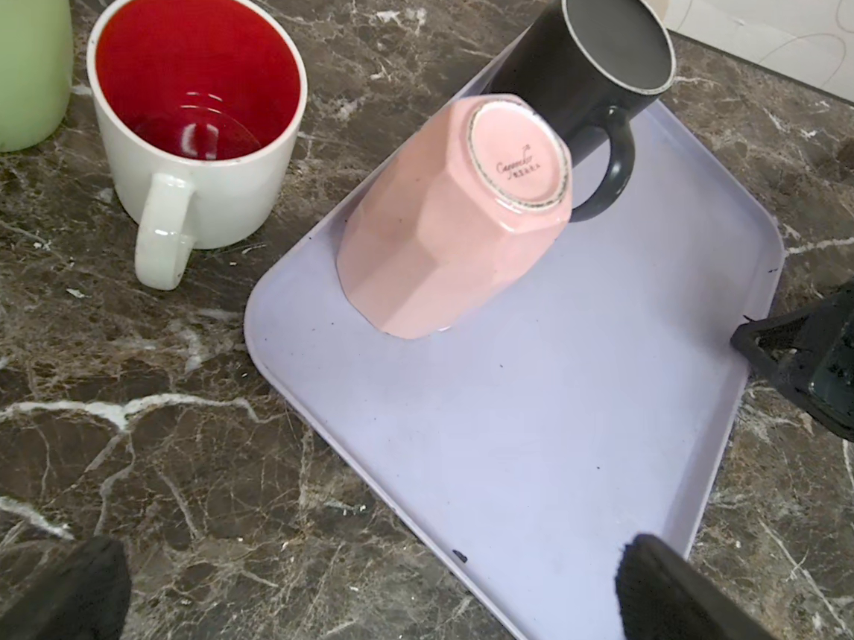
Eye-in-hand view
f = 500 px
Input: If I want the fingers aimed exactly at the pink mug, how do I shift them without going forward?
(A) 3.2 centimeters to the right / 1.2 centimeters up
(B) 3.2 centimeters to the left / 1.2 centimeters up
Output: (A) 3.2 centimeters to the right / 1.2 centimeters up
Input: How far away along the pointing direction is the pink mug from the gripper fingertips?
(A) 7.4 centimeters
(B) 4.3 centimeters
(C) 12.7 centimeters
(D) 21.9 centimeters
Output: (C) 12.7 centimeters
